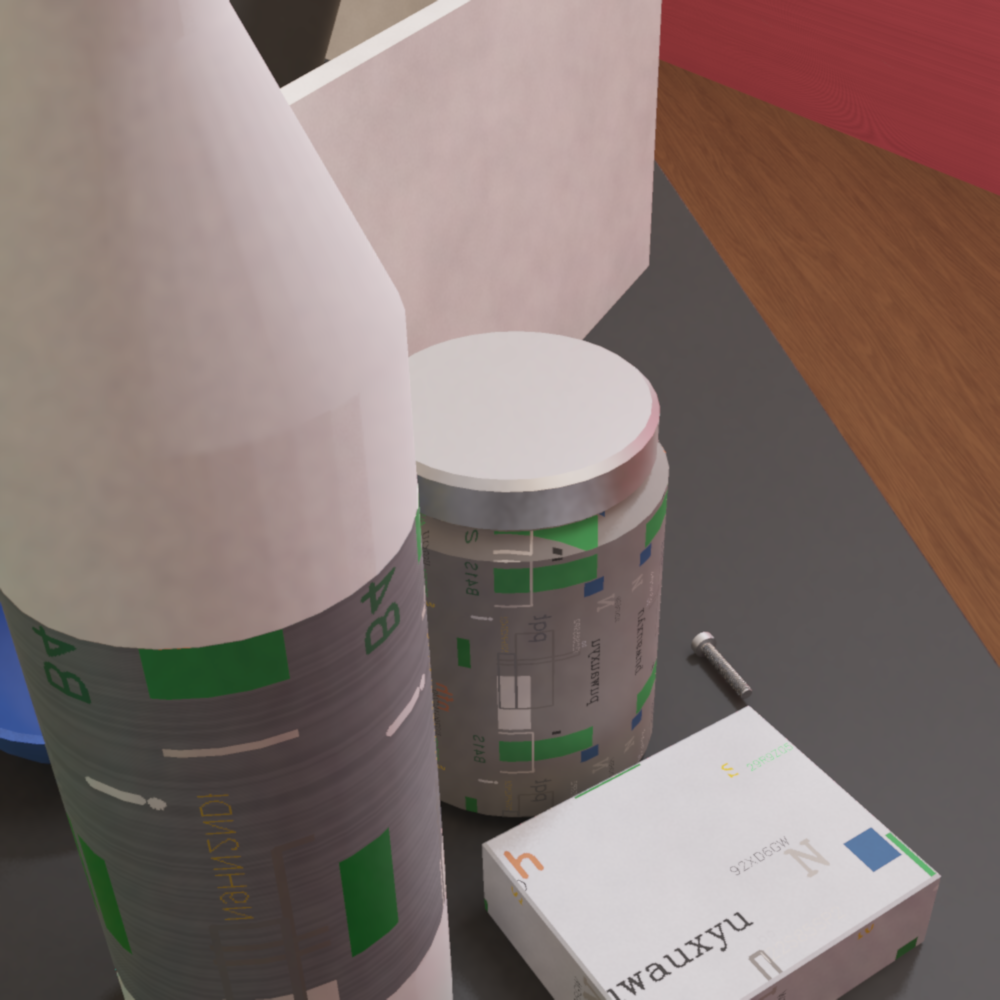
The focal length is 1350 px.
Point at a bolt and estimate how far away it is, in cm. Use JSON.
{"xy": [708, 650], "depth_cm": 42.2}
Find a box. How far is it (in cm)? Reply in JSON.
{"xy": [709, 879], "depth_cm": 32.5}
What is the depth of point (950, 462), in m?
2.121
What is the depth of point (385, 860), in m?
0.263
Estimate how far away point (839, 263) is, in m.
2.690
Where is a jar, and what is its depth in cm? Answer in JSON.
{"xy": [537, 564], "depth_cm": 31.7}
